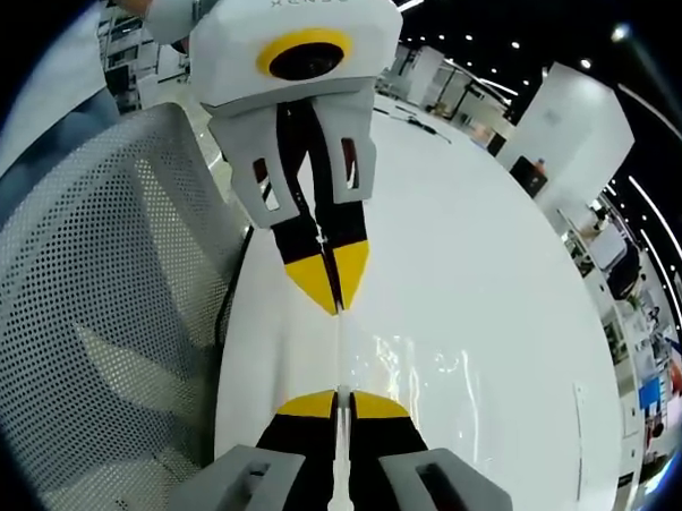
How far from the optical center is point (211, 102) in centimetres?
7.4

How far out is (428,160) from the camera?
0.600m

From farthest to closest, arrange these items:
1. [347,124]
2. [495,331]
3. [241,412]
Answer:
[495,331] → [241,412] → [347,124]

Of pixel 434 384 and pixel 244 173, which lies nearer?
pixel 244 173

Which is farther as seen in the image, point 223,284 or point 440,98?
point 440,98

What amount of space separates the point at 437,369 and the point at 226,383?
0.200 m

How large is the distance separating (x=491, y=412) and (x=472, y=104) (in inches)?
192.86

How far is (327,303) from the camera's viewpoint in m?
0.160

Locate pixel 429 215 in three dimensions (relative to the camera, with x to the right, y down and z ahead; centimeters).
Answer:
(15.4, -7.1, 39.5)

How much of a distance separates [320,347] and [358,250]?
0.098 meters

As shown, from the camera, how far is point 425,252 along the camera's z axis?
32.4 cm

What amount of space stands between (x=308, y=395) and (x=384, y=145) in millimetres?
586

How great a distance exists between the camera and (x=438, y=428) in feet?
0.556

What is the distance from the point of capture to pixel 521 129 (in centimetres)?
156.1

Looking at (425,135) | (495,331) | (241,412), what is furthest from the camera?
(425,135)

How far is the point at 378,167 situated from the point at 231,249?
33.7 centimetres

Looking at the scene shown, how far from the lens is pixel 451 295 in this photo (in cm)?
28.6

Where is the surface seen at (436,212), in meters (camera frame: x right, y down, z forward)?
(0.175, -0.081, 0.411)

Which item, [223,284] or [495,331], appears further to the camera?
[495,331]

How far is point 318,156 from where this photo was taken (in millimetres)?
129

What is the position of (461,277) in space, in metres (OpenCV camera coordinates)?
(0.175, 0.029, 0.317)

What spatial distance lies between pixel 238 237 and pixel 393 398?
22.6 centimetres

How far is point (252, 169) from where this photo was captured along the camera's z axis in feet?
0.383
